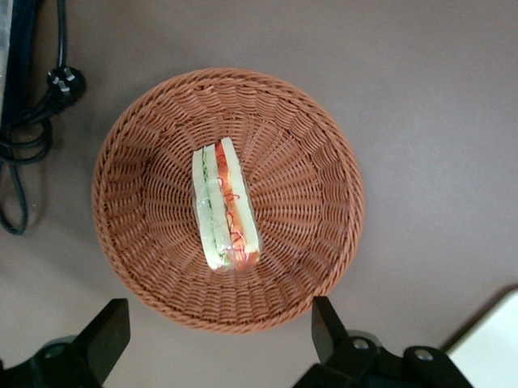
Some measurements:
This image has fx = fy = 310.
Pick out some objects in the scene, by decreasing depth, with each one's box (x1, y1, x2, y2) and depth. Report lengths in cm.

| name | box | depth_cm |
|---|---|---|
| brown wicker basket | [92, 68, 363, 334] | 37.0 |
| black power plug | [47, 65, 87, 114] | 35.1 |
| wrapped sandwich | [192, 137, 261, 271] | 27.5 |

